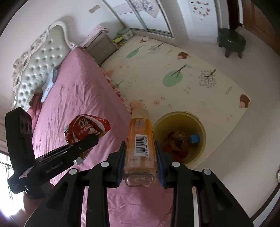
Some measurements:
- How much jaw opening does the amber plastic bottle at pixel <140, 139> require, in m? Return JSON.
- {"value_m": 0.027}
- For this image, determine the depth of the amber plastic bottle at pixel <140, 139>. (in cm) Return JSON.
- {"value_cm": 10.8}
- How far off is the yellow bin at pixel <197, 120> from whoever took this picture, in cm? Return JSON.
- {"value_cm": 47.1}
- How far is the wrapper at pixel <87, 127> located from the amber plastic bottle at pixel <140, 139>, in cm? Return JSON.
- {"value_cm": 9.9}
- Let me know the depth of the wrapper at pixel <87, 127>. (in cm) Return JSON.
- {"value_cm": 15.9}
